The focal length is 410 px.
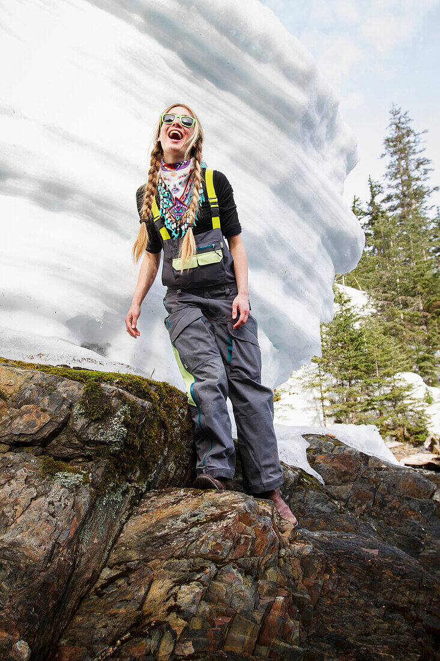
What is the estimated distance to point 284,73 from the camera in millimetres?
5133

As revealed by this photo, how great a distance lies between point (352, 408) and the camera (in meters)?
14.4

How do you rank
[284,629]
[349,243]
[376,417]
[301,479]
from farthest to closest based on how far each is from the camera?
[376,417]
[349,243]
[301,479]
[284,629]

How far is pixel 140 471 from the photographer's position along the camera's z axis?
6.30 ft

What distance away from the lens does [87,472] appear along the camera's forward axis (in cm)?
161

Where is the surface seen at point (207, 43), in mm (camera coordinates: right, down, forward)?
(-146, -3327, 4738)

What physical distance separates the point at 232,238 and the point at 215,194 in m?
0.29

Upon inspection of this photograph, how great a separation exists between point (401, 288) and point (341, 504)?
22.6 m

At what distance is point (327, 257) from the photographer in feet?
20.3

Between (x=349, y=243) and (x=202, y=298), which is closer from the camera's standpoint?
(x=202, y=298)

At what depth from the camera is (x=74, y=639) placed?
1263 mm

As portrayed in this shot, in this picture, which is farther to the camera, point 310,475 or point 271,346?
point 271,346

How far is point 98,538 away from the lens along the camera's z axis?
1.54 m

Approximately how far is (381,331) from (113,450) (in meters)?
15.6

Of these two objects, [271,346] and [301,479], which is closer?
[301,479]

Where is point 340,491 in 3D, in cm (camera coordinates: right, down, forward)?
(100, 134, 341)

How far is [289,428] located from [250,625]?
3.56 metres

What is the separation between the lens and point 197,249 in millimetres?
2531

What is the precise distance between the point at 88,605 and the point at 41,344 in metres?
2.08

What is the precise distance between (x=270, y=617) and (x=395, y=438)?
14.0 m

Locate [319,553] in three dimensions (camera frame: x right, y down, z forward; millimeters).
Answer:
(503, 1125, 2059)

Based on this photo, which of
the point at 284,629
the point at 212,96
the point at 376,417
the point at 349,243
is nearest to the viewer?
the point at 284,629

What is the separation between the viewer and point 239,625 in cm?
138
